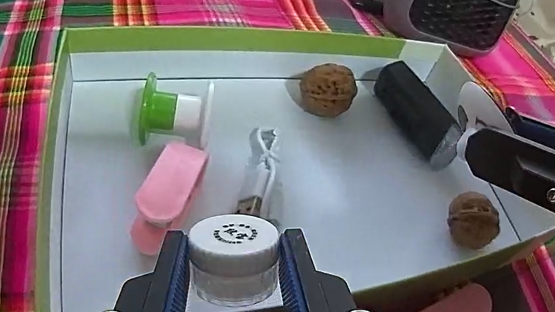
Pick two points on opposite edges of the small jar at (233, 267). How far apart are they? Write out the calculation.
Real size ≈ 2.8 cm
Edges: (233, 214), (233, 307)
Size in the image = 307 - 214 = 93 px
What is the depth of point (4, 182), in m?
0.163
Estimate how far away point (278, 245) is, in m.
0.112
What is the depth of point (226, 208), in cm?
17.6
